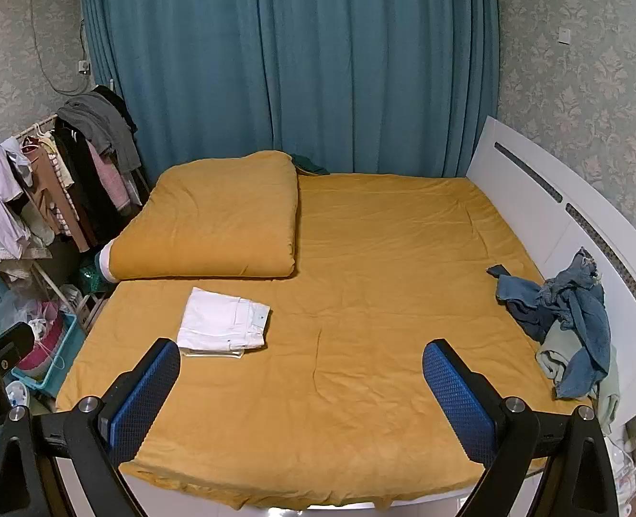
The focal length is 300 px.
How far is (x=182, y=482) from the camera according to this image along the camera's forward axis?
572 millimetres

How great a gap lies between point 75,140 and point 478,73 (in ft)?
7.42

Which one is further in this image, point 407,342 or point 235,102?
point 235,102

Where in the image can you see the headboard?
[556,218]

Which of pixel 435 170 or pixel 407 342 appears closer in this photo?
pixel 407 342

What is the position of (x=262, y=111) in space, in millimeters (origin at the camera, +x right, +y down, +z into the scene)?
(-323, -870, 1587)

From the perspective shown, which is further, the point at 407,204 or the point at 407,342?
the point at 407,204

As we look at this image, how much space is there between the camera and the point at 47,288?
1.09 m

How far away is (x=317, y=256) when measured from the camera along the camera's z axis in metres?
1.23

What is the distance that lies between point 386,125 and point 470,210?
0.67 m

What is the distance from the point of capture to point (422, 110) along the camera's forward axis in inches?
56.98

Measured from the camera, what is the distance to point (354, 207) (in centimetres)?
149.2

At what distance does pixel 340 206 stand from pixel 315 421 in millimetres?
1052

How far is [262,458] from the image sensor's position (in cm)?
64.7

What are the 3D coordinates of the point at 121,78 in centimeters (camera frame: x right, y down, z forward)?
(-124.8, -117.1, 134.2)

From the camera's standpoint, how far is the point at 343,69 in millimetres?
1361

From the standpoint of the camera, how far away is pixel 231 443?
0.67 metres

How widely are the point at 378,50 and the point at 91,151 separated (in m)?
1.65
